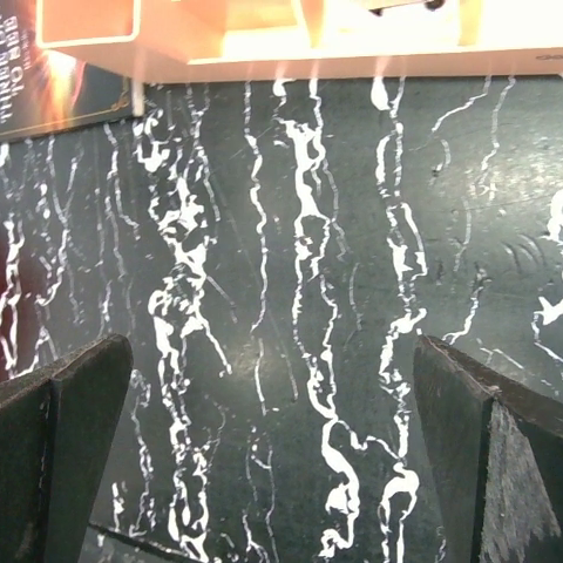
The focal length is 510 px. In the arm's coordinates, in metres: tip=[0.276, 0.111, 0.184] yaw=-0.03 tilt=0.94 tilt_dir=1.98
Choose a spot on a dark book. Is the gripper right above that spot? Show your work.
Dark book: at (46, 94)
Where the gripper would land: (424, 300)
Error right in the image: about -0.317 m
Error up in the image: about 0.167 m
Image right, in the arm's axes = (cos(yaw), sin(yaw)) = (cos(-0.03), sin(-0.03)) = (1.000, -0.030)
Image up, in the arm's axes = (-sin(yaw), cos(yaw)) = (0.030, 1.000)
Move = error right * image right + error up * image up = -0.317 * (1.000, -0.030) + 0.167 * (0.030, 1.000) = (-0.312, 0.177) m
New position = tip + move = (0.276, 0.111) + (-0.312, 0.177) = (-0.036, 0.288) m
Length of the move = sqrt((-0.312)^2 + 0.177^2) = 0.359 m
Lined up (within 0.02 m)? 0.359 >= 0.02, so no
